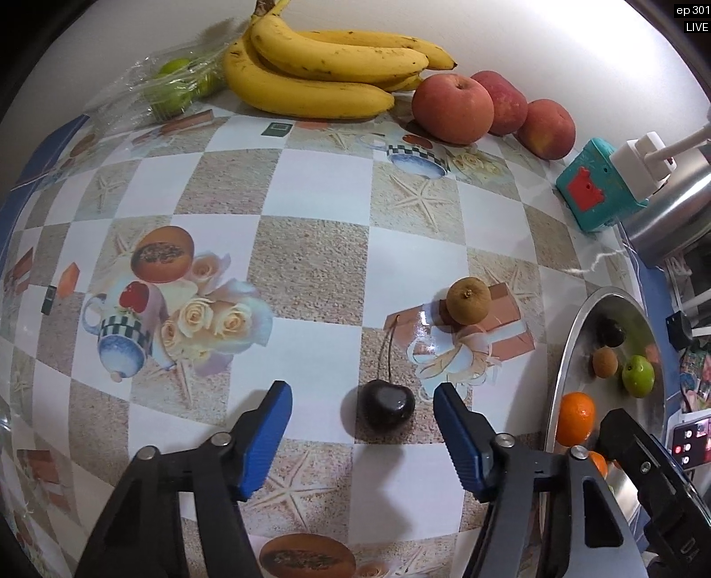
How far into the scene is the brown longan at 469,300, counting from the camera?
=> Depth: 132 millimeters.
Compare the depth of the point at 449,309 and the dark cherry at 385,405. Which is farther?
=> I'd go with the point at 449,309.
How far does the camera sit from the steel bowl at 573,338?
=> Depth: 127 millimeters.
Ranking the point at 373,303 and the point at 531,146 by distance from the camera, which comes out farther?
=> That would be the point at 531,146.
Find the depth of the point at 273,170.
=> About 159 millimeters from the camera.
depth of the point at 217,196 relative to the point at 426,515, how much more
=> 32 millimeters.
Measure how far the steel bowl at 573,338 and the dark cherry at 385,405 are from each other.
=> That's roughly 120 millimeters.
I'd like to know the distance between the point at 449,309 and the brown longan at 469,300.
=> It comes to 13 millimeters.
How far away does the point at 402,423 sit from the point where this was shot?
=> Roughly 115 millimeters from the viewpoint.
